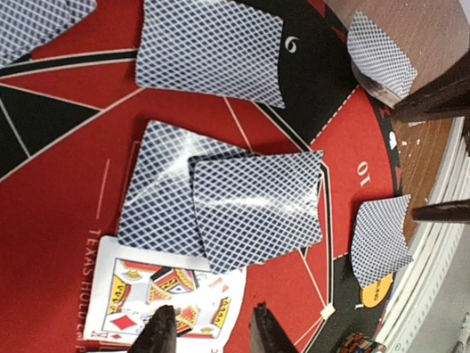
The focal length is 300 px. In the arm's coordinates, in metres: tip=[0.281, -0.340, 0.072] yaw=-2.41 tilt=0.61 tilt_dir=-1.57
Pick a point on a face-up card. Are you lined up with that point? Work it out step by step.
Face-up card: pixel (135, 280)
Spot straight below the gripper: (168, 271)
Error right in the picture ≈ -0.017 m
Error up in the picture ≈ -0.002 m
Picture right, in the arm's axes = (cos(yaw), sin(yaw)) = (cos(-2.41), sin(-2.41)) = (-0.744, -0.668)
Picture up, in the arm's axes = (-sin(yaw), cos(yaw)) = (0.668, -0.744)
Move = error right * picture right + error up * picture up = -0.017 * (-0.744, -0.668) + (-0.002) * (0.668, -0.744) = (0.011, 0.013) m
Target = tip + move = (0.281, -0.340) + (0.011, 0.013) = (0.292, -0.327) m
Length of the move = sqrt(0.011^2 + 0.013^2) = 0.017 m
Lined up (within 0.02 m)? 0.017 < 0.02, so yes
